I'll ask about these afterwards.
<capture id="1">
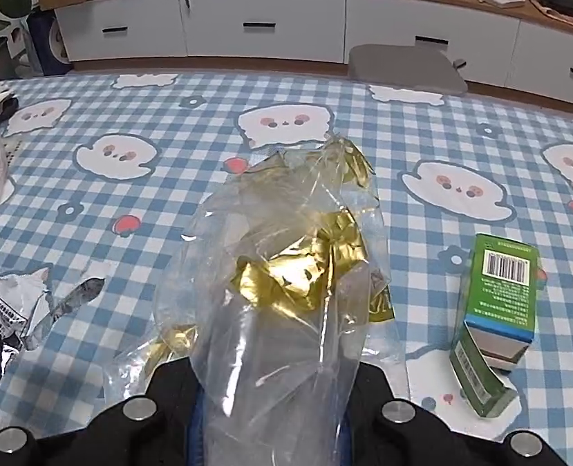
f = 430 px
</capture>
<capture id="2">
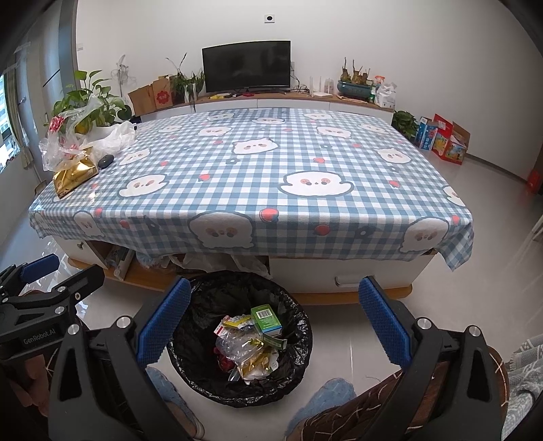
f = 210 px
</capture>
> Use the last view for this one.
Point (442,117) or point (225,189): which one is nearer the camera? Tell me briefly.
Point (225,189) is closest.
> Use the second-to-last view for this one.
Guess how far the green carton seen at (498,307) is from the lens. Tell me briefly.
The depth is 0.231 meters.
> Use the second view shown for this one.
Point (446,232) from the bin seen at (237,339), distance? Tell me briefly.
About 0.503 meters apart.
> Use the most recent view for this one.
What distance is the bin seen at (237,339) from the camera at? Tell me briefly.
Roughly 0.437 meters from the viewpoint.
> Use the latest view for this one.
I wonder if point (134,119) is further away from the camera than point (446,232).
yes
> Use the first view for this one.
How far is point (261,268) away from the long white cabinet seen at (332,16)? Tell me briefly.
It's about 1.357 meters.
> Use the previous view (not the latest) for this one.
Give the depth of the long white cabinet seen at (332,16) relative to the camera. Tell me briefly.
1.239 meters, roughly.
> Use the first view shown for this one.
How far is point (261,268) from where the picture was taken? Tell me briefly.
That's 0.086 meters.
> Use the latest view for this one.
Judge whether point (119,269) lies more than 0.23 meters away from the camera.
yes
